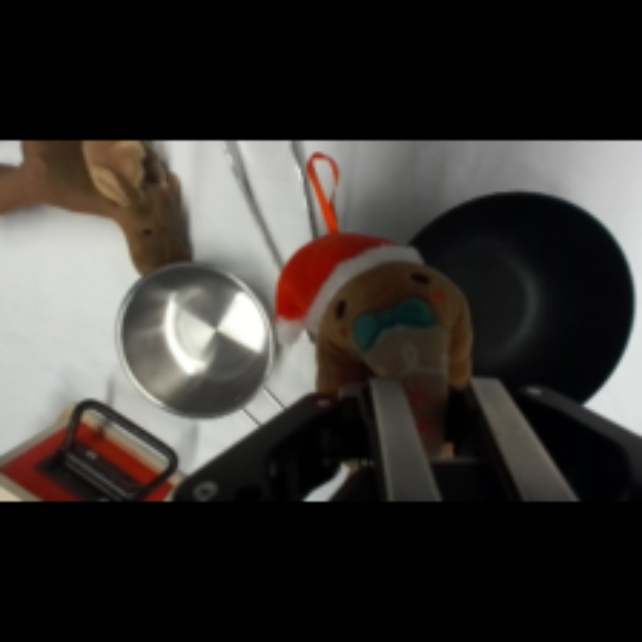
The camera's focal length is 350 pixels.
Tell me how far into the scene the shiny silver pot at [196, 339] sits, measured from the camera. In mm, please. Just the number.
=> 331
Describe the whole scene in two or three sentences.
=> A dark gripper reaches in from the bottom towards a brown plush toy with a red and white Santa hat and a teal bow. Around it on a pale surface are a shiny metal pan, a large round black pan or bowl, and a brown plush animal. A red and cream object with a black handle sits in the lower left corner.
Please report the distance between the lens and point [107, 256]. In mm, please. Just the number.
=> 324
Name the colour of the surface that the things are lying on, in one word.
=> White
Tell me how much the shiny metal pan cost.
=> I can't tell what the pan cost from this photo.
